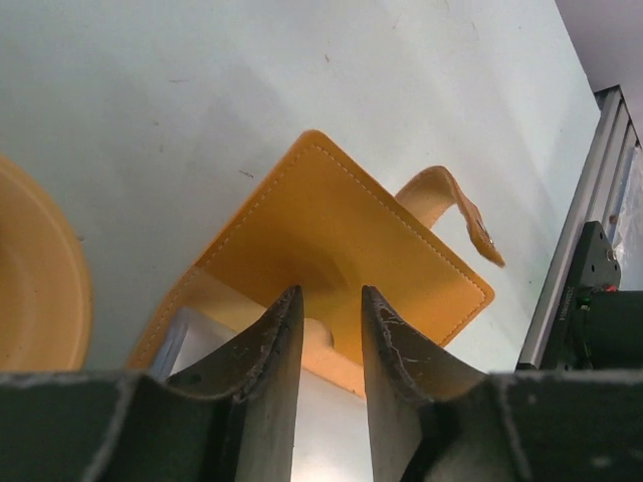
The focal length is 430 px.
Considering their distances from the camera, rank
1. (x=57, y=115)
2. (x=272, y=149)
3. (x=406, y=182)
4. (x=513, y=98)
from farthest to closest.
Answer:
(x=513, y=98) > (x=406, y=182) > (x=272, y=149) > (x=57, y=115)

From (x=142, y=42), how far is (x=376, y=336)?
0.128m

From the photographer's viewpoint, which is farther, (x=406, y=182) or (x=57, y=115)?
(x=406, y=182)

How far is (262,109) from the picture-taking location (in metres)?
0.178

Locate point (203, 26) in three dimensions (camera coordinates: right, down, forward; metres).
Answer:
(-0.045, -0.082, 0.165)

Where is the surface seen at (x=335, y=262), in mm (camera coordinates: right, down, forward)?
(5, 8, 153)

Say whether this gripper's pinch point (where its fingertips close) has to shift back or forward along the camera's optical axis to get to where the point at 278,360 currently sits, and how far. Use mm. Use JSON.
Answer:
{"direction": "back", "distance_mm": 65}

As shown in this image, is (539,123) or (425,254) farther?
(539,123)

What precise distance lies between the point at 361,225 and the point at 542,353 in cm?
22.0

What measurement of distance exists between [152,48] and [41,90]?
0.040 meters

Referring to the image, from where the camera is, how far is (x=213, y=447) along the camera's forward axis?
0.052m

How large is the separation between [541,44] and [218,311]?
1.192 ft

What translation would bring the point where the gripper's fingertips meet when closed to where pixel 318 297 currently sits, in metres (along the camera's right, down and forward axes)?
(-0.004, 0.003, 0.010)

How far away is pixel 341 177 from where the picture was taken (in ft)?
0.458

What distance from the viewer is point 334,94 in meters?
0.203

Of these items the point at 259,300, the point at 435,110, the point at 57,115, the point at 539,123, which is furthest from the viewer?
the point at 539,123

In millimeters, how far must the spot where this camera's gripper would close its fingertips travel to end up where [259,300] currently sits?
26

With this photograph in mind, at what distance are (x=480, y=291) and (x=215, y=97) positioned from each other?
0.126 metres

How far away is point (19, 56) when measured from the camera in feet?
0.418

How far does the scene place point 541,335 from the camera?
29.6 centimetres

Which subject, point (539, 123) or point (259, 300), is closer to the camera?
point (259, 300)

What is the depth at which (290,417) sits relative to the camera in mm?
103

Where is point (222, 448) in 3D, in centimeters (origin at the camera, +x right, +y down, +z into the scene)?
(-1.2, 2.6, 5.4)

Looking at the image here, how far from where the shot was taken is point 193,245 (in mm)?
153

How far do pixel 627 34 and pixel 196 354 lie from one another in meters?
0.536

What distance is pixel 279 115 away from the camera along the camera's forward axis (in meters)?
0.183

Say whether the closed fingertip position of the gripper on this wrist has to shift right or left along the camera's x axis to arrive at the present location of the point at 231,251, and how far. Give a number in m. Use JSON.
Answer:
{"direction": "left", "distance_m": 0.033}
